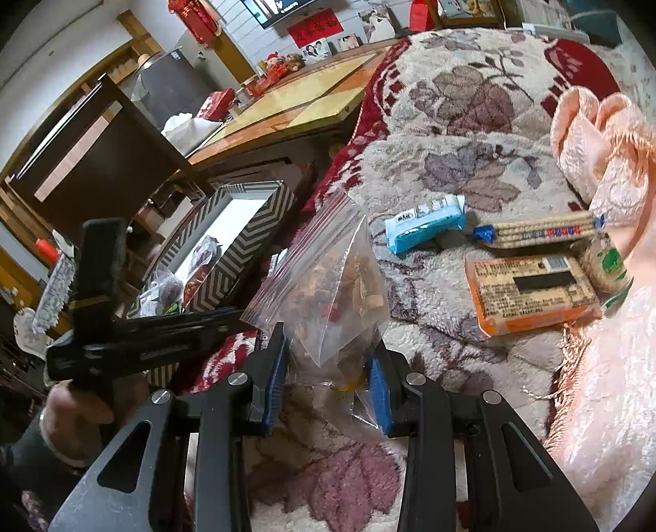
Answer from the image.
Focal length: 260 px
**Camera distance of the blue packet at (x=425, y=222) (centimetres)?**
roughly 21.2 centimetres

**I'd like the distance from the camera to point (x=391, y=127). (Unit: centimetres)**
roughly 39.8 centimetres

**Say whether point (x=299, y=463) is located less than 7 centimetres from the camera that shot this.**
no

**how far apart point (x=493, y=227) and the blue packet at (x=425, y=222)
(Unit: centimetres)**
roughly 6.5 centimetres

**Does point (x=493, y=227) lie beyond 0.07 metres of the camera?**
yes

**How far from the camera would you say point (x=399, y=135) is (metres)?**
roughly 0.379 metres

